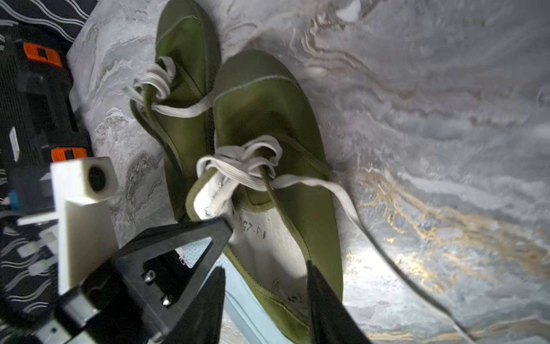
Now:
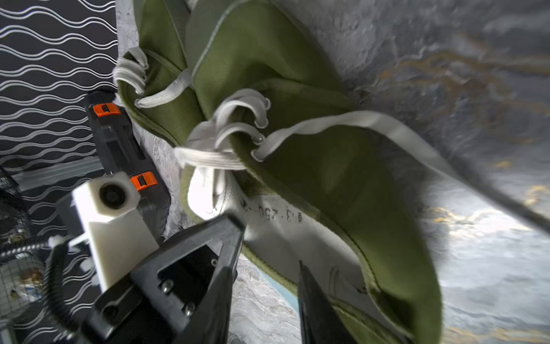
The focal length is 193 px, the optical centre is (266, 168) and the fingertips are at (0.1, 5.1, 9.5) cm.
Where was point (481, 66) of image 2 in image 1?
[392, 190]
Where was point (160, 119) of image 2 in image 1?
[168, 125]
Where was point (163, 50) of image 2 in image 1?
[190, 69]
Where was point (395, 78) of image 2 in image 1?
[355, 176]
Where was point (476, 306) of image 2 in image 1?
[362, 319]
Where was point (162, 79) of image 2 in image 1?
[181, 93]
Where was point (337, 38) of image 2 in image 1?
[330, 137]
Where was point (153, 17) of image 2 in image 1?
[188, 35]
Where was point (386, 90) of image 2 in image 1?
[348, 180]
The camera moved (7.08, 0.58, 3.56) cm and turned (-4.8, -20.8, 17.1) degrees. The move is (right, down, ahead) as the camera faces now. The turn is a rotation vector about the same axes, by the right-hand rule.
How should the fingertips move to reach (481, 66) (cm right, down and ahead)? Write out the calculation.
In image 1: (392, 190)
Lens distortion: small
Without the rotation = (392, 190) rotated by (4.8, 20.8, -17.1) degrees = (529, 112)
Parallax in x = 529 - 481 = 48 px
Pixels from centre = 529 - 266 = 263 px
Depth = (focal length × move right - pixels from centre × move ahead) / parallax = (193 × 7.08 - 263 × 3.56) / 48 = (1366.44 - 936.28) / 48 = 430.16 / 48 = 9.0 cm
Right of the camera ≈ 10.2 cm
Down from the camera ≈ -4.4 cm
From the fingertips = (right, down, depth) - fingertips = (10.2, -4.4, 9.0) - (0.1, 5.1, 9.5) = (10.1, -9.5, -0.5) cm
If I closed now, would that point be between the fingertips? no
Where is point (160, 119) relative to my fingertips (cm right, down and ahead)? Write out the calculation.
In image 1: (168, 125)
Lens distortion: small
Without the rotation = (168, 125) rotated by (4.8, 20.8, -17.1) degrees = (234, 132)
Parallax in x = 234 - 160 = 74 px
Pixels from centre = 234 - 266 = -32 px
Depth = (focal length × move right - pixels from centre × move ahead) / parallax = (193 × 7.08 - (-32) × 3.56) / 74 = (1366.44 - (-113.92)) / 74 = 1480.36 / 74 = 20.0 cm
Right of the camera ≈ -10.9 cm
Down from the camera ≈ -4.8 cm
From the fingertips = (right, down, depth) - fingertips = (-10.9, -4.8, 20.0) - (0.1, 5.1, 9.5) = (-11.0, -9.9, 10.5) cm
If I closed now, would that point be between the fingertips? no
